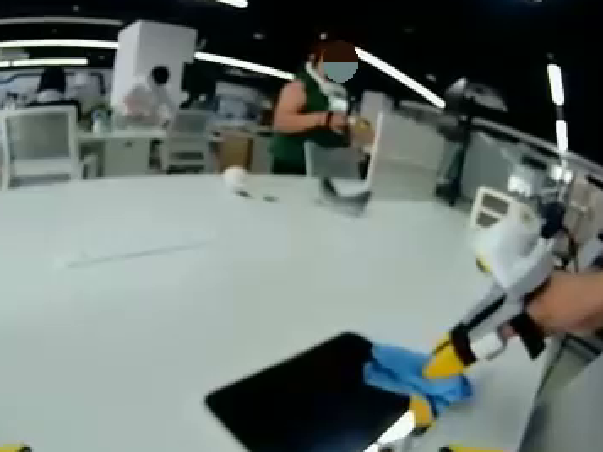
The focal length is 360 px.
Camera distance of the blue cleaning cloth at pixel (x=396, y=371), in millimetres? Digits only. 366
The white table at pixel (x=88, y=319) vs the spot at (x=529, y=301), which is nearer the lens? spot at (x=529, y=301)
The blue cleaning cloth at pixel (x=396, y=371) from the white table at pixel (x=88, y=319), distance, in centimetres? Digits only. 35
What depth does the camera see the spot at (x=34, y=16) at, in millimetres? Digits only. 3559
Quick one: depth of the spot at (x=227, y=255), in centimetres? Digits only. 61
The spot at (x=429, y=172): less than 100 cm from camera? no
